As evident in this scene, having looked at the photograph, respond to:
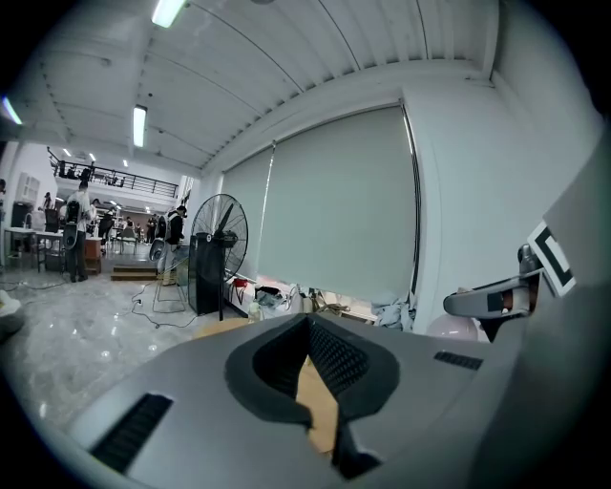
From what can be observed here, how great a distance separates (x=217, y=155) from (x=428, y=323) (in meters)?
4.050

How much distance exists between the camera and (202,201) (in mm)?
2943

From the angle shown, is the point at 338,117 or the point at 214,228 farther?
the point at 338,117

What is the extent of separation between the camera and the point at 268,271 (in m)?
1.771

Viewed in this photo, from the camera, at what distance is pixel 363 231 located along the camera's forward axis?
1202 millimetres

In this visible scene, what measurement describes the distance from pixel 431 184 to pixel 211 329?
1703 mm

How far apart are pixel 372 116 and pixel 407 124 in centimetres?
37.6

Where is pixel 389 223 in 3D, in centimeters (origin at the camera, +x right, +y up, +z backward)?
(68.4, 18.1, -108.8)

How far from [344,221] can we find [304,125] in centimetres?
135.0

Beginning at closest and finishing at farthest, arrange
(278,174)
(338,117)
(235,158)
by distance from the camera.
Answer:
(338,117)
(278,174)
(235,158)

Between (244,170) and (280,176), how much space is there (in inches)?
39.48

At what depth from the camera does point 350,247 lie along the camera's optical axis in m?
1.256

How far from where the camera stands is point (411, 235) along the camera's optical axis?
3.234 feet

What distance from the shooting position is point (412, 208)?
98.1 centimetres

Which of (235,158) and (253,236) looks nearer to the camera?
(253,236)

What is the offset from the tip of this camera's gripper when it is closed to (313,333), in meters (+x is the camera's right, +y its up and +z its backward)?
(-0.003, -0.010, 0.016)

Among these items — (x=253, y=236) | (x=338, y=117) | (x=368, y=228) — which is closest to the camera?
(x=368, y=228)

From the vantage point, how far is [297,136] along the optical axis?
5.417ft

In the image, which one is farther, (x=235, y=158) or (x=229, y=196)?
(x=235, y=158)

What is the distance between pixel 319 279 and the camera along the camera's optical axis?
4.601 ft

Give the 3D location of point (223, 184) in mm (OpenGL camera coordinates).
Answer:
(-1756, 1288, -2717)

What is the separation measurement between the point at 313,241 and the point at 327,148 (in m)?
1.037

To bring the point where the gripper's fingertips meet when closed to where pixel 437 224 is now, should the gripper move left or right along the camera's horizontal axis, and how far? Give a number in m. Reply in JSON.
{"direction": "right", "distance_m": 0.797}

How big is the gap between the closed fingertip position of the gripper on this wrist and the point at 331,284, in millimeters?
1287

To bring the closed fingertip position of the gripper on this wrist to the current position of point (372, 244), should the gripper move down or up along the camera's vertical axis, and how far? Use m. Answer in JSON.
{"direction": "up", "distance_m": 0.060}

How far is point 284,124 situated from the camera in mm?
1578

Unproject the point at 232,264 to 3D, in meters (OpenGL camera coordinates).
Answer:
(-0.604, -0.158, -1.107)
